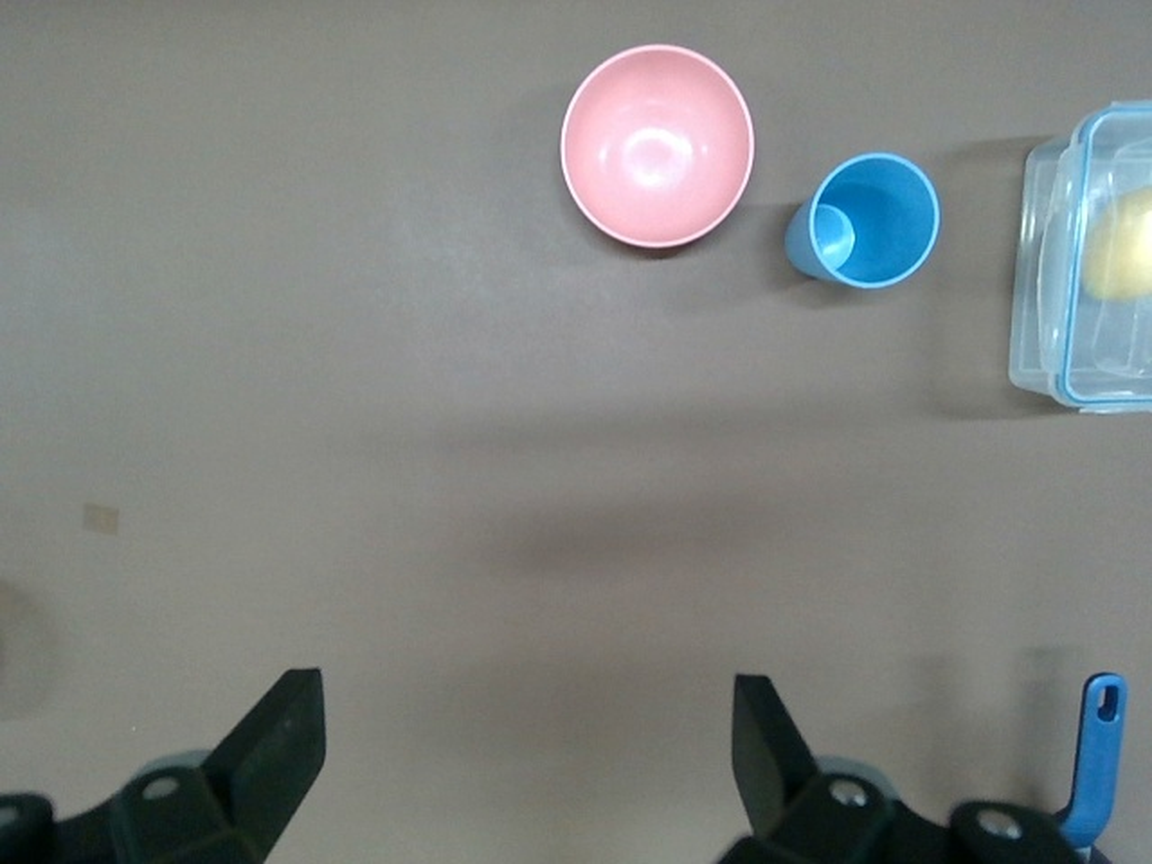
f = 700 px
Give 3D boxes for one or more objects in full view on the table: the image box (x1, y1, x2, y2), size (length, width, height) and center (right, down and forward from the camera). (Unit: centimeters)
1. blue cup: [785, 153, 940, 290]; [9.0, 8.0, 10.5]; [19.2, -14.6, 49.7] cm
2. pink bowl: [560, 45, 754, 248]; [13.3, 13.3, 4.8]; [5.7, -20.7, 51.7] cm

